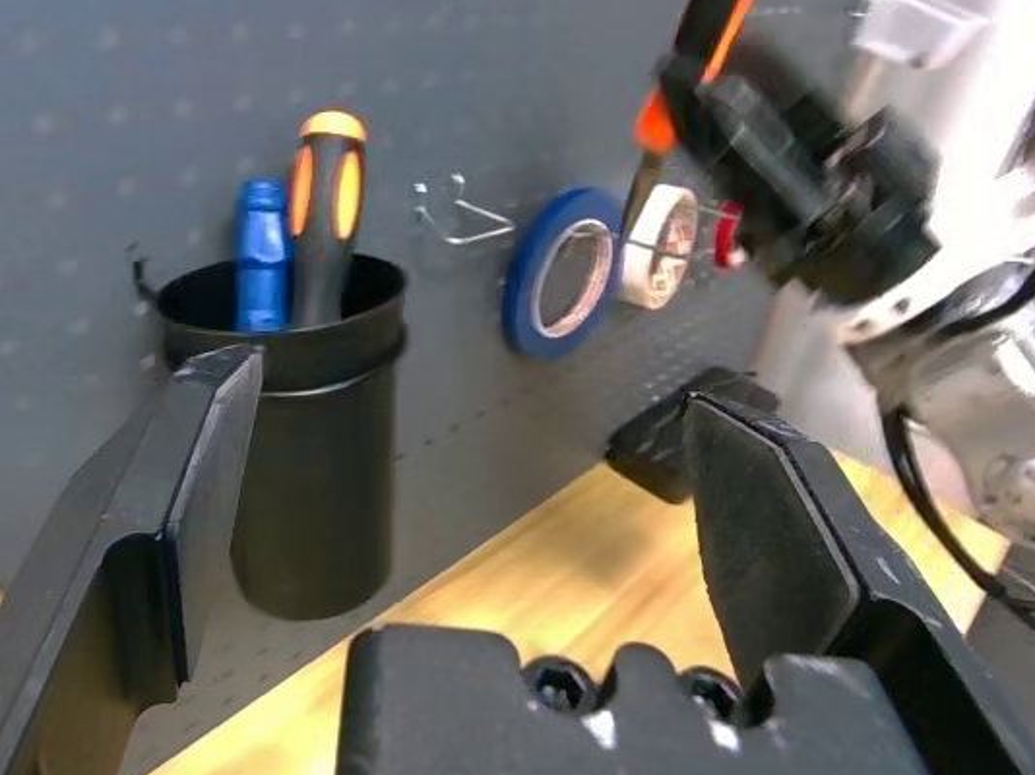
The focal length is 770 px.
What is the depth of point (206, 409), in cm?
9.8
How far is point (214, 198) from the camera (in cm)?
29.4
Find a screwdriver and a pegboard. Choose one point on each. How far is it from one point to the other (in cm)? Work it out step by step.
Screwdriver: pixel (328, 175), depth: about 27.7 cm
Pegboard: pixel (57, 82), depth: about 24.2 cm
Difference in the image plane: about 8.5 cm
Depth difference = 27.7 - 24.2 = 3.5 cm
Straight-line distance = sqrt(difference in the image plane^2 + depth difference^2) = sqrt(8.5^2 + 3.5^2) = 9.2 cm
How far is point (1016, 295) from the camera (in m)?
0.299
